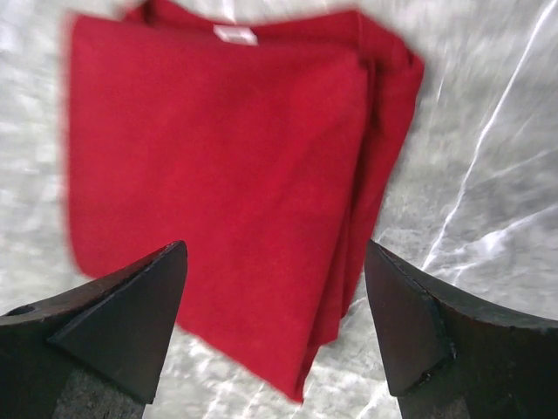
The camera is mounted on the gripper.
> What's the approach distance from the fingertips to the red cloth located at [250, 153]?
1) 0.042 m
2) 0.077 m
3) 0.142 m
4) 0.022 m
2
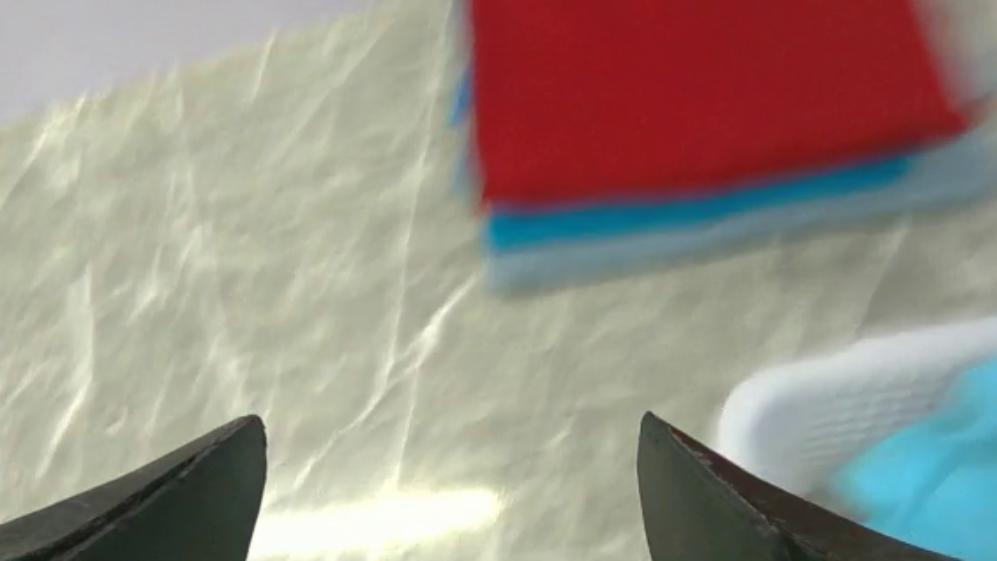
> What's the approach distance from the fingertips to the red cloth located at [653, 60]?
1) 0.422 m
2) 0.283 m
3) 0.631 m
2
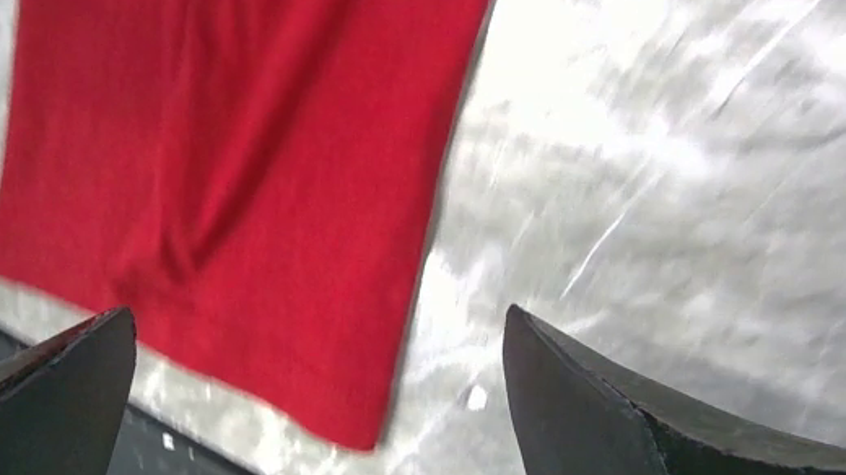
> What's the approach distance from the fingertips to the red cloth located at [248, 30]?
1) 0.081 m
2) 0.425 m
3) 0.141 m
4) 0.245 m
3
